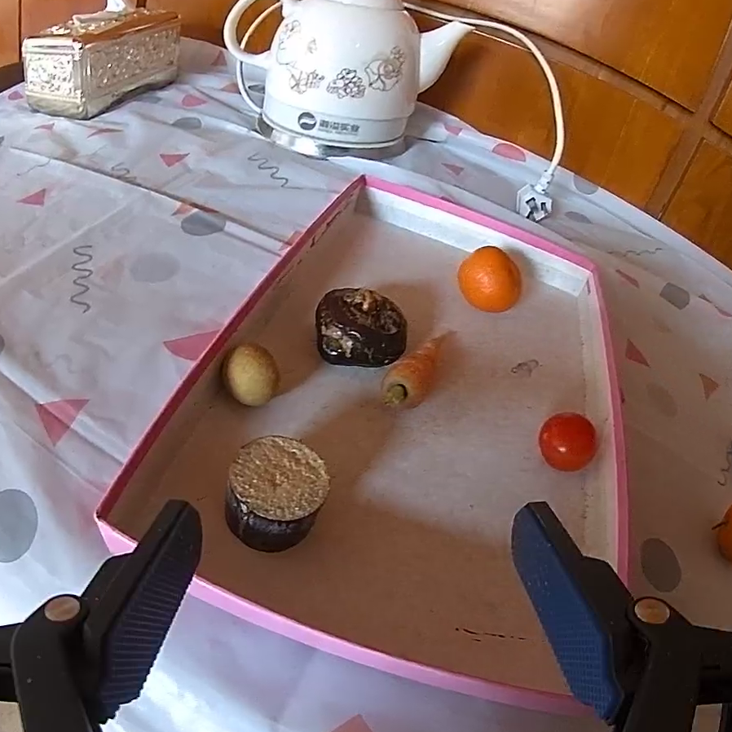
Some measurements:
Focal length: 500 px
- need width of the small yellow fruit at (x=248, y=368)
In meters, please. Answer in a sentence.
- Edge to edge, the small yellow fruit at (x=248, y=368) spans 0.023 m.
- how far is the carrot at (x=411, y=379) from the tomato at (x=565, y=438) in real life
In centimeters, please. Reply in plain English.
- Straight-line distance, the tomato at (x=565, y=438) to the carrot at (x=411, y=379): 7.7 cm.
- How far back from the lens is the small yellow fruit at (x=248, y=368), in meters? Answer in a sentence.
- In camera coordinates, the small yellow fruit at (x=248, y=368) has a depth of 0.203 m.
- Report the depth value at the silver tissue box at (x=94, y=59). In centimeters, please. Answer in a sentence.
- The depth of the silver tissue box at (x=94, y=59) is 38.9 cm.
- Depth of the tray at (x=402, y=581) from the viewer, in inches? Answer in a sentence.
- In this image, the depth of the tray at (x=402, y=581) is roughly 6.9 in.
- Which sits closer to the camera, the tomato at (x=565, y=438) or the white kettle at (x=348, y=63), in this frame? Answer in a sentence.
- Depth-wise, of the tomato at (x=565, y=438) and the white kettle at (x=348, y=63), the nearer is the tomato.
